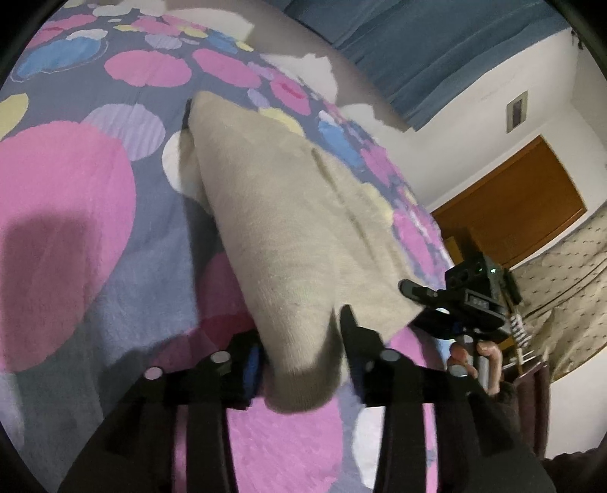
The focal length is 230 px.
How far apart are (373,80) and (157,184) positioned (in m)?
0.82

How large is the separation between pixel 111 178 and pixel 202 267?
0.09 meters

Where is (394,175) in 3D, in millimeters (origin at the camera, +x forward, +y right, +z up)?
(740, 314, 269)

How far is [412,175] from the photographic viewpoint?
151.2cm

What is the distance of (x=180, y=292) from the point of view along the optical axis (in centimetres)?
10.8

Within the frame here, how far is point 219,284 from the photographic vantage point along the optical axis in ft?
0.43

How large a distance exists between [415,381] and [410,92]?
3.373 ft

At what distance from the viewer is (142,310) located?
0.09 meters

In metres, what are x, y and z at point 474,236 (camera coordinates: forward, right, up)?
(1.686, 1.523, 0.142)

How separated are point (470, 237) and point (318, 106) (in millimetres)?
1873

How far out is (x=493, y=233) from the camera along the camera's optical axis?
163.1 centimetres

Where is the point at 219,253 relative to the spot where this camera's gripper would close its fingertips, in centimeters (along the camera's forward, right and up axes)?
(1.1, -5.4, 3.4)

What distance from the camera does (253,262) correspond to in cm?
10.4

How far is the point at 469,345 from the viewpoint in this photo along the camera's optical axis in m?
0.20

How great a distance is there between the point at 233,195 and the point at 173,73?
0.26 metres

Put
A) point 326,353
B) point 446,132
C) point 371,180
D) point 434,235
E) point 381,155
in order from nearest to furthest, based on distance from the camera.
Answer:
point 326,353 → point 371,180 → point 434,235 → point 381,155 → point 446,132

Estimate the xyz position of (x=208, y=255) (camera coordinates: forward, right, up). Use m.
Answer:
(0.135, -0.059, -0.002)

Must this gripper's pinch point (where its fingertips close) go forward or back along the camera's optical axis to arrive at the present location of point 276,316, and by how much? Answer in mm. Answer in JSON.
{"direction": "back", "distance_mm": 37}

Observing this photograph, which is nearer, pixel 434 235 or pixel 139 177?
pixel 139 177

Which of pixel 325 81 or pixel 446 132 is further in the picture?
pixel 446 132

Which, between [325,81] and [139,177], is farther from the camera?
[325,81]

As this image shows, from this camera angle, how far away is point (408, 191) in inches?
30.01

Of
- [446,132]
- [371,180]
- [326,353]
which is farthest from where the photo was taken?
[446,132]

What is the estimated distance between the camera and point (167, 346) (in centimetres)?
9.0

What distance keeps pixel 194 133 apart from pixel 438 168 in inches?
73.14

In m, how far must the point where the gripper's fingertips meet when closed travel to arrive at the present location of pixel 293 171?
0.12

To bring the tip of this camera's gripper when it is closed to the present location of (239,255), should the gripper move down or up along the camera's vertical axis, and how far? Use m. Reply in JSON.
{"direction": "up", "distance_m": 0.033}
